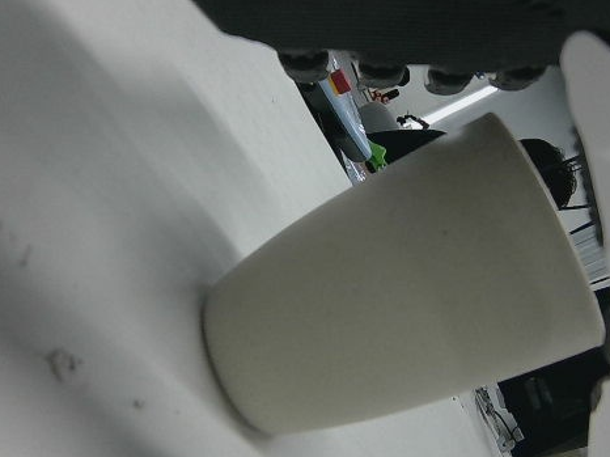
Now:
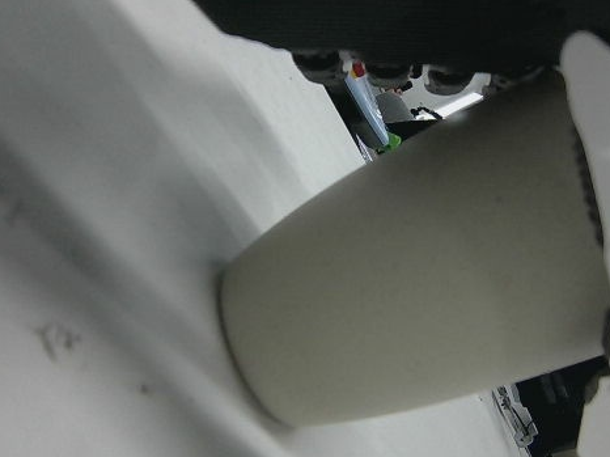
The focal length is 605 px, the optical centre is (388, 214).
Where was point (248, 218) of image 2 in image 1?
[229, 243]
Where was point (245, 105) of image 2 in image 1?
[227, 134]
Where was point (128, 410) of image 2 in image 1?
[123, 423]
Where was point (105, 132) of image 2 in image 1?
[99, 176]
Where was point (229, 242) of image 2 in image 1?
[212, 267]
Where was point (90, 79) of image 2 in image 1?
[85, 128]
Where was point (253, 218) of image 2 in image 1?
[235, 243]
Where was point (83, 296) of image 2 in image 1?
[82, 325]
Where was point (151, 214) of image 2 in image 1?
[140, 247]
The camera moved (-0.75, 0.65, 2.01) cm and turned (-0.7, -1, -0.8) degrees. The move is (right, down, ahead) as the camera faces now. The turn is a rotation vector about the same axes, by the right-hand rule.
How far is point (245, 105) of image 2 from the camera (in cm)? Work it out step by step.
In image 1: (227, 134)
Lens distortion: small
Without the rotation = (227, 134) rotated by (0.7, 1, 0.8) degrees = (239, 125)
Disparity in y = 125 - 105 = 20 px
Pixels from centre = 125 - 214 = -89 px
Depth = (focal length * move down - pixels from centre * move ahead) / disparity = (605 * 0.65 - (-89) * 2.01) / 20 = (393.25 - (-178.89)) / 20 = 572.14 / 20 = 28.6 cm
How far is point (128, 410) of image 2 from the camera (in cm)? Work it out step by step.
In image 1: (123, 423)
Lens distortion: small
Without the rotation = (123, 423) rotated by (0.7, 1, 0.8) degrees = (134, 410)
Disparity in x = 134 - 128 = 6 px, too small to triangulate
Depth by eye ≈ 11.2 cm
